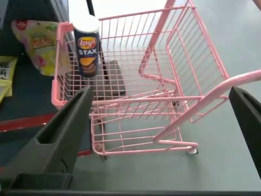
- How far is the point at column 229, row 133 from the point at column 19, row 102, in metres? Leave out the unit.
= 1.208
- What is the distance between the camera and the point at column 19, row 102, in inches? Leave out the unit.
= 27.6
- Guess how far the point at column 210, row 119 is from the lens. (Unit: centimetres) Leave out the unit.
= 121.3
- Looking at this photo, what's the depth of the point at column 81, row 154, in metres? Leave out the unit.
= 1.040
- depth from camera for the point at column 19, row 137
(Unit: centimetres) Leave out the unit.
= 103.9
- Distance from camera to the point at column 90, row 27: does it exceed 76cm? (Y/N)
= N
